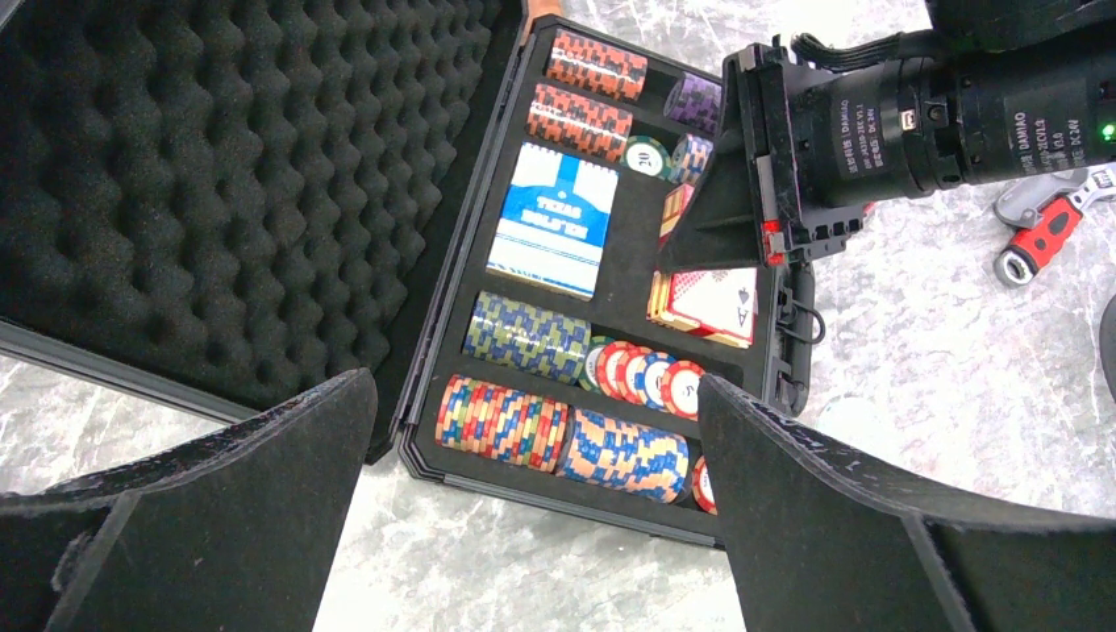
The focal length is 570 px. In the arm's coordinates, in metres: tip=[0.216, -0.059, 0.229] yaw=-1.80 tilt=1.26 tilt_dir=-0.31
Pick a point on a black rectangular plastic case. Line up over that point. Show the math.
Black rectangular plastic case: pixel (242, 253)
Where the gripper would land: (468, 459)
Gap right in the image ≈ -0.105 m
Gap up in the image ≈ 0.071 m
Image right, in the arm's axes = (cos(yaw), sin(yaw)) = (cos(-1.80), sin(-1.80)) = (-0.227, -0.974)
Image up, in the arm's axes = (-sin(yaw), cos(yaw)) = (0.974, -0.227)
Move = gap right × image right + gap up × image up = -0.105 × (-0.227, -0.974) + 0.071 × (0.974, -0.227) = (0.093, 0.086) m
New position = tip + move = (0.216, -0.059) + (0.093, 0.086) = (0.309, 0.027) m
Distance to move = √(0.093² + 0.086²) = 0.127 m
Already lined up (within 0.02 m)? 0.127 ≥ 0.02, so no
